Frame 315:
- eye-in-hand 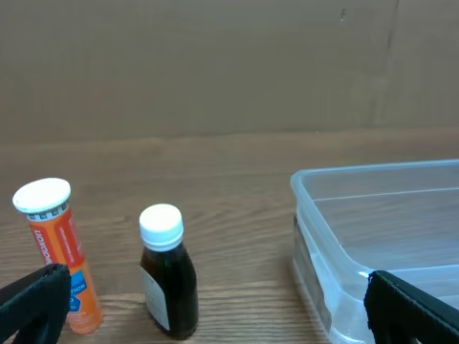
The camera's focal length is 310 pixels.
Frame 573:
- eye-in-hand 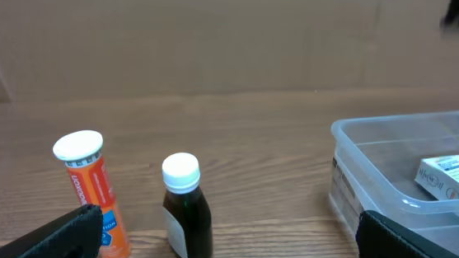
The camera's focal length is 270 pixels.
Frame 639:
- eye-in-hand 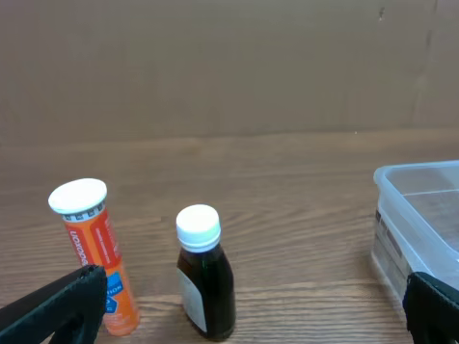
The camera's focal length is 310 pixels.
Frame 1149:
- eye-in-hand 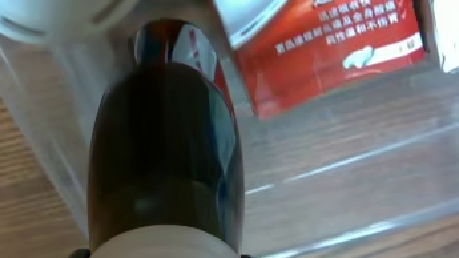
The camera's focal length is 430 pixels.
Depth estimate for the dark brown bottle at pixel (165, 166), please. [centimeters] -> About 8.4 cm
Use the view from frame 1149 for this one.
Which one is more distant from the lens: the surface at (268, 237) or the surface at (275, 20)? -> The surface at (268, 237)
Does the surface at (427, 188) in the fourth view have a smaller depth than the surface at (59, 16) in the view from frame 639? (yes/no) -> Yes
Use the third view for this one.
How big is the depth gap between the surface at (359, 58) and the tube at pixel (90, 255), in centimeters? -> About 33.9 cm
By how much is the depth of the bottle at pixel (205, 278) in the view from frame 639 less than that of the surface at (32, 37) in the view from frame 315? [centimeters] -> 27.4 cm
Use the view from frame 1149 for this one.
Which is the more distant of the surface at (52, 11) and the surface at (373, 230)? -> The surface at (373, 230)
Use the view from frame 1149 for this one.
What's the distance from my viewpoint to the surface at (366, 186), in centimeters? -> About 25.0 cm
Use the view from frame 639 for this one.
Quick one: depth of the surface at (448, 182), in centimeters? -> About 29.5 cm
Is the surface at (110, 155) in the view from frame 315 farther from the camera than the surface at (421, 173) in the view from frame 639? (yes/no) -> Yes
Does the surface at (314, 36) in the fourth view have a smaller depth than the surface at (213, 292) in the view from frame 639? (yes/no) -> Yes
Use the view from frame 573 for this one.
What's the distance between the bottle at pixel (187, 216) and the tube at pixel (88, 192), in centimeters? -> About 7.9 cm
